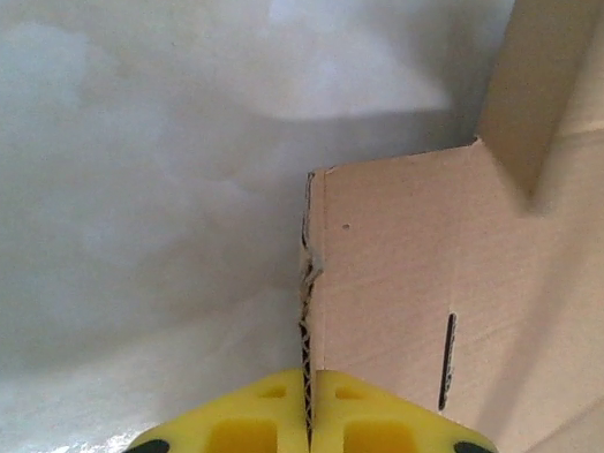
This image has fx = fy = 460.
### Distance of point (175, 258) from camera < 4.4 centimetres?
no

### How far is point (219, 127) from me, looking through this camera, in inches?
4.0

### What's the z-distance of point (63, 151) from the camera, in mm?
85

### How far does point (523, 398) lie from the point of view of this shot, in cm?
19.0

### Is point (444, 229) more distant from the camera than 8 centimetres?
yes

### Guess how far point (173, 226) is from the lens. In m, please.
0.100

